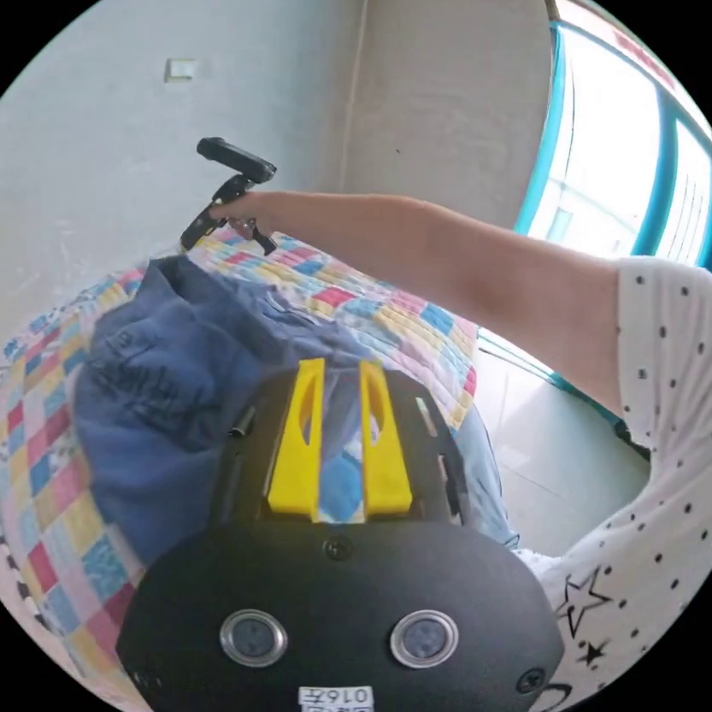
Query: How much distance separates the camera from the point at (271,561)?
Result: 4.0cm.
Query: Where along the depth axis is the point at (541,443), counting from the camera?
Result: 103.5cm.
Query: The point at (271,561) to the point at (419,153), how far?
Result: 155.8cm.
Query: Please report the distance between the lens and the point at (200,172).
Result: 61.2cm.
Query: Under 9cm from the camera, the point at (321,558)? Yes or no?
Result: Yes.
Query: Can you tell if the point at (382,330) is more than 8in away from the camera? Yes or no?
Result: Yes.
